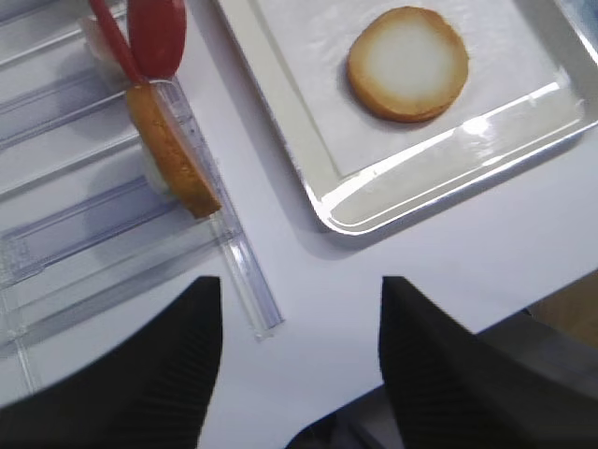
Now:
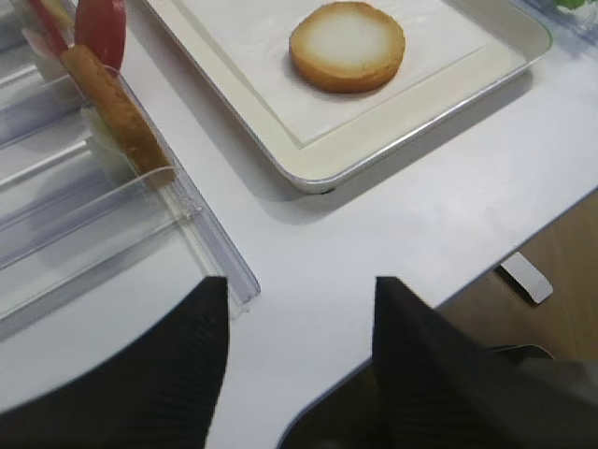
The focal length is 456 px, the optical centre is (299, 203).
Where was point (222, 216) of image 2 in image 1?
[259, 240]
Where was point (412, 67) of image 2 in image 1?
[468, 101]
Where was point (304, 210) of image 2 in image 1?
[334, 247]
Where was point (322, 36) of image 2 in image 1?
[383, 53]
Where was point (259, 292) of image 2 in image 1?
[284, 320]
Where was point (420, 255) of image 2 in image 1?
hidden
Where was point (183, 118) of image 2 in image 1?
[230, 122]
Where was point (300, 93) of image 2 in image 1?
[349, 113]
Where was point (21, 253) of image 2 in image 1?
[77, 247]
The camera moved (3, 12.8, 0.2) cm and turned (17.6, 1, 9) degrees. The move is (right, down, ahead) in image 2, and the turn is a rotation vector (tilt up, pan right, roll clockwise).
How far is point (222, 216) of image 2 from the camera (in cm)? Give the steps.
Match in image 1: (259, 240)
Lens distortion: small
Without the rotation = (259, 240) rotated by (-17.6, -1, -9) degrees = (266, 396)
Parallax in y = 396 - 216 = 180 px
Pixels from centre = 396 - 203 = 193 px
Depth = (focal length × move down - pixels from centre × move ahead) / parallax = (456 × 12.8 - 193 × 0.2) / 180 = (5836.8 - 38.6) / 180 = 5798.2 / 180 = 32.2 cm
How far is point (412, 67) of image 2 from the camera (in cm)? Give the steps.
Match in image 1: (468, 101)
Lens distortion: small
Without the rotation = (468, 101) rotated by (-17.6, -1, -9) degrees = (448, 219)
Parallax in y = 219 - 67 = 152 px
Pixels from centre = 219 - 203 = 16 px
Depth = (focal length × move down - pixels from centre × move ahead) / parallax = (456 × 12.8 - 16 × 0.2) / 152 = (5836.8 - 3.2) / 152 = 5833.6 / 152 = 38.4 cm
